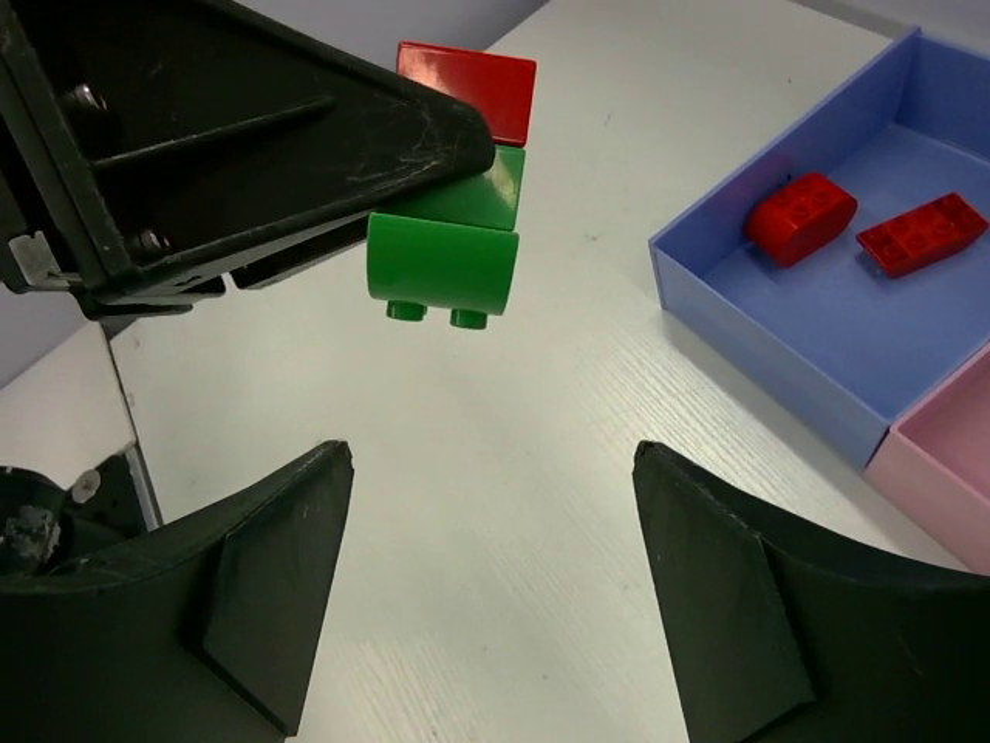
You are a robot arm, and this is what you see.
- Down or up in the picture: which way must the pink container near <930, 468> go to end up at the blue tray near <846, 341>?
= up
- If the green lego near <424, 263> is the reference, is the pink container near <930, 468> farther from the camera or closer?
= farther
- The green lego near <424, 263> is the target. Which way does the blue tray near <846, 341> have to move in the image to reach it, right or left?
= left
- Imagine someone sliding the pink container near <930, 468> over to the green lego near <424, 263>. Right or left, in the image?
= left
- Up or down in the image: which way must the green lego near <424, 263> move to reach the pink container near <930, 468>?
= down
